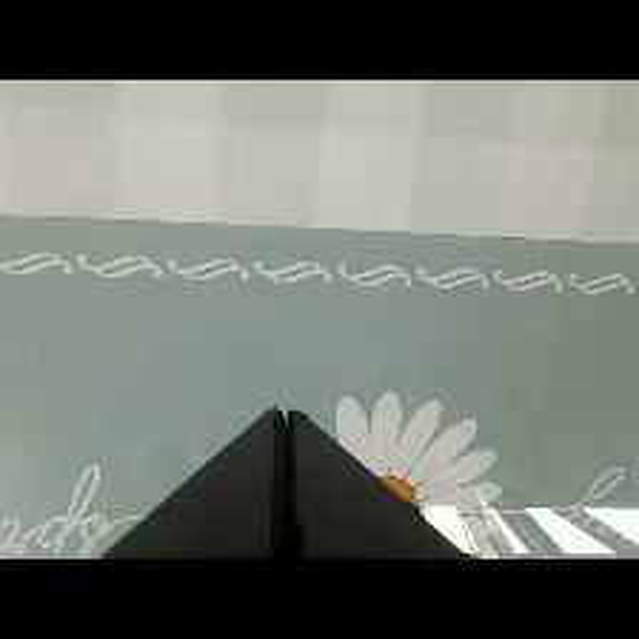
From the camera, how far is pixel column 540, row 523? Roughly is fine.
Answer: Around 34cm
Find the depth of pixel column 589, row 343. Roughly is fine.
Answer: Around 32cm
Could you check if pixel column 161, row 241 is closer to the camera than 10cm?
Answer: No
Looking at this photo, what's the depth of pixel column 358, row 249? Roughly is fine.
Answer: Around 29cm
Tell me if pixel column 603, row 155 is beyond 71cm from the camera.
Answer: No
